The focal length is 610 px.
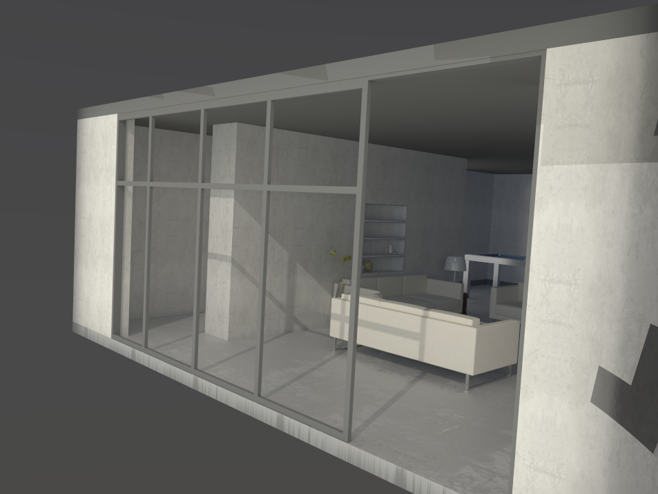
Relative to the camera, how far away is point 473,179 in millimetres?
13251

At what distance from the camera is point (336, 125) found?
671cm

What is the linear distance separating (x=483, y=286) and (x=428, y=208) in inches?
183

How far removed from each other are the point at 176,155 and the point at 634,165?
647 centimetres

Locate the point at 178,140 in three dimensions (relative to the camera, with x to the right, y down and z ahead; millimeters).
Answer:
(-2027, -1432, 8244)

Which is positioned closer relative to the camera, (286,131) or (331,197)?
(286,131)

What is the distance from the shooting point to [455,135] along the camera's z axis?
7005mm

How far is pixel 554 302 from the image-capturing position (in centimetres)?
315

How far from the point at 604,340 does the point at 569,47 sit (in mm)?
1463

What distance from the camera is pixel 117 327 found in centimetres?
691

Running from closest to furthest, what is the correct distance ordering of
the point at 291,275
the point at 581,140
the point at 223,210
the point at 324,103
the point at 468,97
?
the point at 581,140 → the point at 468,97 → the point at 324,103 → the point at 223,210 → the point at 291,275

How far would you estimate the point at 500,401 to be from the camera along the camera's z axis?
211 inches

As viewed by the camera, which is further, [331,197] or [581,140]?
[331,197]

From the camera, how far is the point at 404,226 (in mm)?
9183

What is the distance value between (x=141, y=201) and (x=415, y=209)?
3.99 metres

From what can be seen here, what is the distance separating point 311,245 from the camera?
25.9 feet

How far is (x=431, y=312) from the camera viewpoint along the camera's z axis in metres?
5.97

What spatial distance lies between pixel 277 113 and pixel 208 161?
2.82 metres

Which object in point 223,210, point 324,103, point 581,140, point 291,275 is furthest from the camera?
point 291,275

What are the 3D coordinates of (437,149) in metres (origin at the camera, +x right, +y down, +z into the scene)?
(1.56, -1.40, 8.82)

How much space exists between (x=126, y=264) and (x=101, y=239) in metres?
0.44

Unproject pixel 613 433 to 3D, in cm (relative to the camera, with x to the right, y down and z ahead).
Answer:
(137, 90, 294)
